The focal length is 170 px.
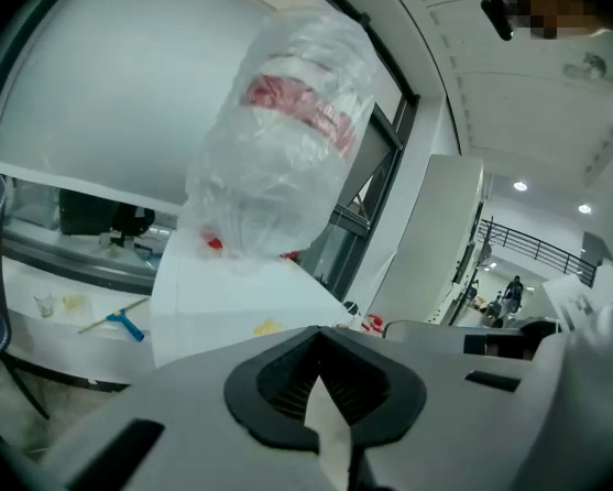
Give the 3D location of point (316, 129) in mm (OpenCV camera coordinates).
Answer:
(11, -151, 190)

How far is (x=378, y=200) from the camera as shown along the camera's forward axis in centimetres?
129.3

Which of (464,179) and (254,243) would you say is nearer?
(254,243)

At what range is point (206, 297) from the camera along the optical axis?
165 millimetres

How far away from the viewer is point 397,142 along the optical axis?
114.7 cm

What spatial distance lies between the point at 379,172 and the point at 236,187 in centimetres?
144.2

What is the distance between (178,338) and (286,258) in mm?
245

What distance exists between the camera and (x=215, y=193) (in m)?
0.19

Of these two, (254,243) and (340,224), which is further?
(340,224)

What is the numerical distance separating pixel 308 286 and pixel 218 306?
6.51 inches

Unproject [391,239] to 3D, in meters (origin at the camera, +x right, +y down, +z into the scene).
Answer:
(0.664, -0.048, 1.211)

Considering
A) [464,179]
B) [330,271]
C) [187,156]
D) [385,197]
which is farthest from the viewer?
[330,271]

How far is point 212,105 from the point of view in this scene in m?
0.55

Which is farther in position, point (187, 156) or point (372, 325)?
point (372, 325)

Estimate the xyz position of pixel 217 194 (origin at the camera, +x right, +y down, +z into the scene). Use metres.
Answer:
(-0.110, -0.063, 0.189)

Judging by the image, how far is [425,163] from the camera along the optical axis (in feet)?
3.51

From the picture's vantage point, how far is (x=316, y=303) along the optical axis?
0.27 m

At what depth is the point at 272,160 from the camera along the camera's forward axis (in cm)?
18.5

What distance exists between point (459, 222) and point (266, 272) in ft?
4.03

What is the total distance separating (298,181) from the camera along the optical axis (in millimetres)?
210

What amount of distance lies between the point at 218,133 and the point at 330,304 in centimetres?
31.9

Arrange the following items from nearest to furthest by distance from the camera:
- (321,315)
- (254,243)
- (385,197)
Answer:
1. (254,243)
2. (321,315)
3. (385,197)

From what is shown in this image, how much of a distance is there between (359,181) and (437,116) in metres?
0.99
